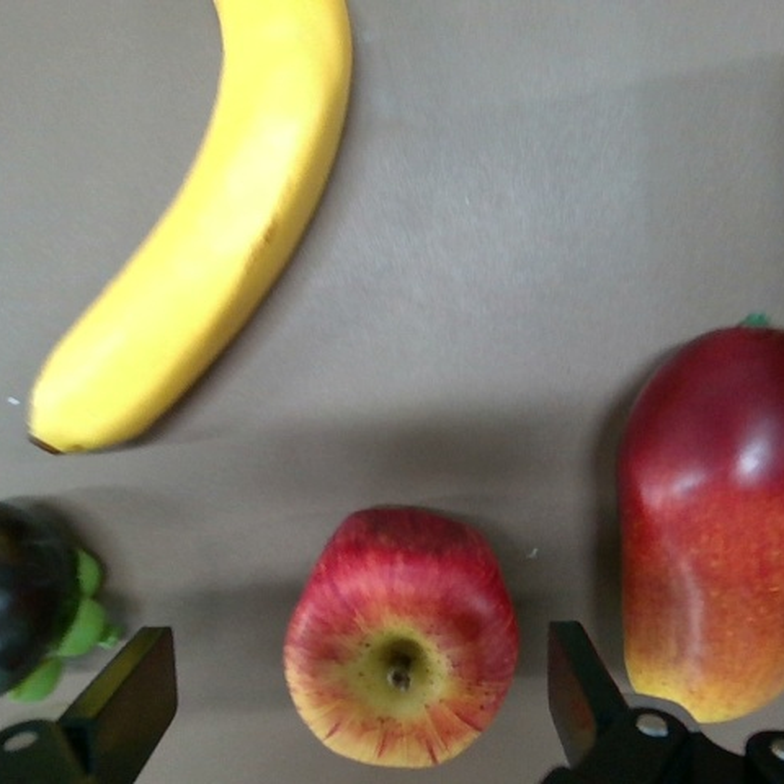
With depth held fixed, what translation aligns the gripper with the apple located at x=402, y=641, in mm? Return JSON. Count right and up as positive.
=> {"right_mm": 10, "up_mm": -3}
